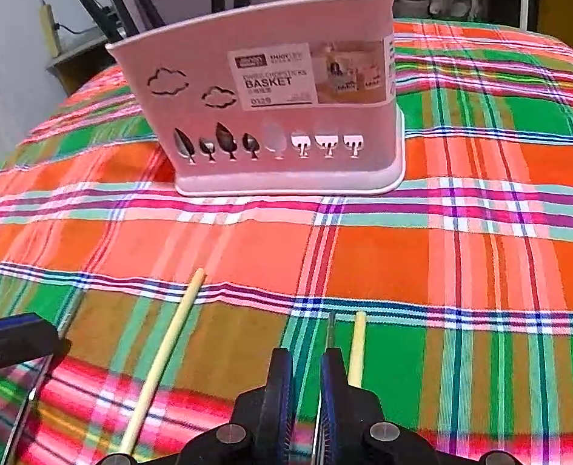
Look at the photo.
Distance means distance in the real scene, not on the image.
dist the point at (348, 131) to the point at (230, 240)? Tell me briefly. Approximately 8.4 cm.
What's the range from the camera to the point at (554, 428)? Tell me briefly. About 9.6 cm.
In this picture, how far from the camera is the point at (256, 171)? Tell me briefly. The camera is 21.7 cm from the point at (256, 171).
Seen from the camera, which is farther off, the point at (468, 259) or the point at (348, 131)? Tell me briefly. The point at (348, 131) is deeper.
